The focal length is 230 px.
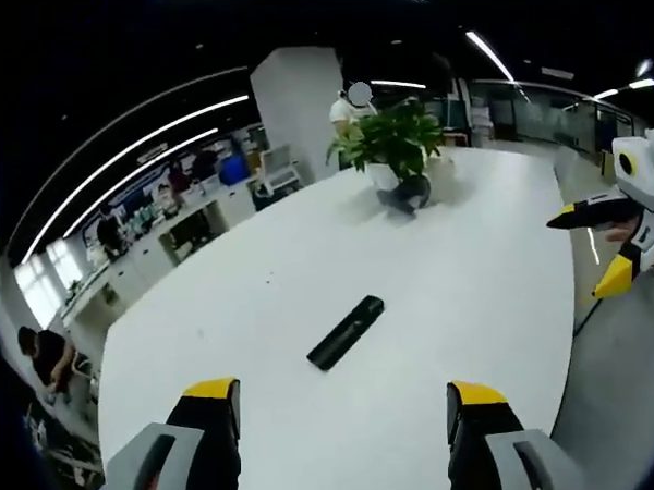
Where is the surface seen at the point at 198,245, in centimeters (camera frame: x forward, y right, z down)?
(270.1, -168.8, -2.9)

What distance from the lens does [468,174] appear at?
0.80 metres

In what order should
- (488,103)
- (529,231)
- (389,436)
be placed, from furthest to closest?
(488,103) → (529,231) → (389,436)

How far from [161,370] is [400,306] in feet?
1.73

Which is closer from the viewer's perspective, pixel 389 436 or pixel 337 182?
pixel 389 436

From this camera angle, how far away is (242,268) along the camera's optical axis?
24.91 inches

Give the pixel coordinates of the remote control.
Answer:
(347, 331)

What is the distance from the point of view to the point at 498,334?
9.37 inches

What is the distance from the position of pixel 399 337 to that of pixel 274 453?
0.24 m

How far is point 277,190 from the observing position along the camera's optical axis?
2.56 metres

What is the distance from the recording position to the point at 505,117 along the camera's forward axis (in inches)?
142.51

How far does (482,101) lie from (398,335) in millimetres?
6249

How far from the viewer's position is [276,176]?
99.00 inches

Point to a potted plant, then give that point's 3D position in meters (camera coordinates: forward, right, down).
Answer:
[394,146], at (0.606, 0.187, -0.290)

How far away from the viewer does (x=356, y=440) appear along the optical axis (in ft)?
0.62

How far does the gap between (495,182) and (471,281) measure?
585mm

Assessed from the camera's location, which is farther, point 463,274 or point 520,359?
point 463,274

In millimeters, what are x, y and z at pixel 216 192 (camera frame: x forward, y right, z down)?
(2526, -1346, -662)

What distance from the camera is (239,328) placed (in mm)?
418
